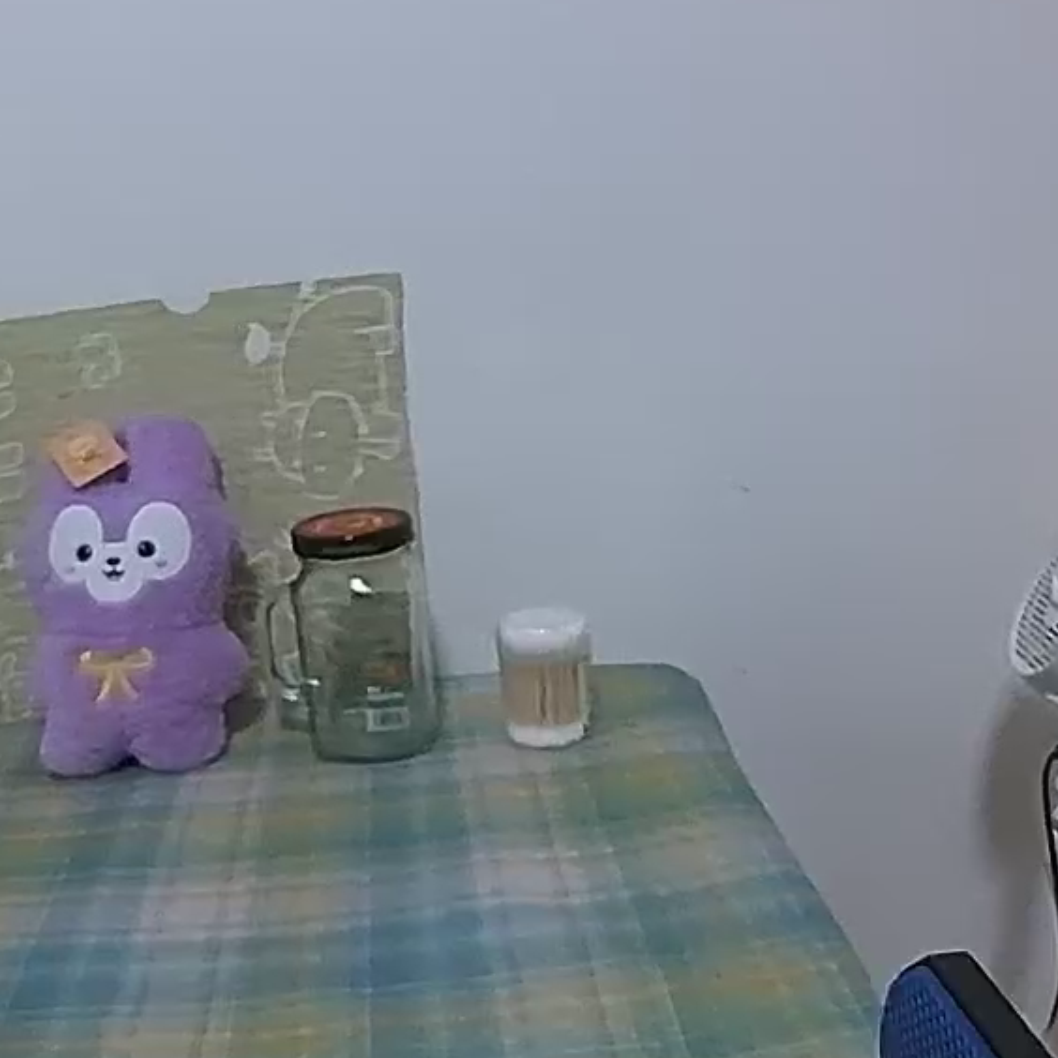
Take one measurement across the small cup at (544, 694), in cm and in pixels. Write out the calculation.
True size ≈ 8.4 cm
Opposite edges: (544, 606), (544, 747)
Apparent size = 747 - 606 = 141 px
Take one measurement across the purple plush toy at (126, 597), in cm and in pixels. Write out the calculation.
True size ≈ 12.1 cm
Opposite edges: (37, 606), (227, 587)
Apparent size = sqrt((227 - 37)^2 + (606 - 587)^2) = 191 px
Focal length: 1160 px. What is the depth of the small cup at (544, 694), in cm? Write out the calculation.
Distance = focal length * true size / apparent size = 1160 * 8.4 / 141 = 69.1 cm
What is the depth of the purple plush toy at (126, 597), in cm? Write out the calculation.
Distance = focal length * true size / apparent size = 1160 * 12.1 / 191 = 73.5 cm
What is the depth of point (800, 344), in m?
0.737
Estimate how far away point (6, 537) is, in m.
0.765
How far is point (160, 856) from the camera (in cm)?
60.1
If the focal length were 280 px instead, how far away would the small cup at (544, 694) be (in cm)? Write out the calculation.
Distance = focal length * true size / apparent size = 280 * 8.4 / 141 = 16.7 cm
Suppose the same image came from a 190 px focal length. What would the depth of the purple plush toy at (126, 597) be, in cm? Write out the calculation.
Distance = focal length * true size / apparent size = 190 * 12.1 / 191 = 12.0 cm
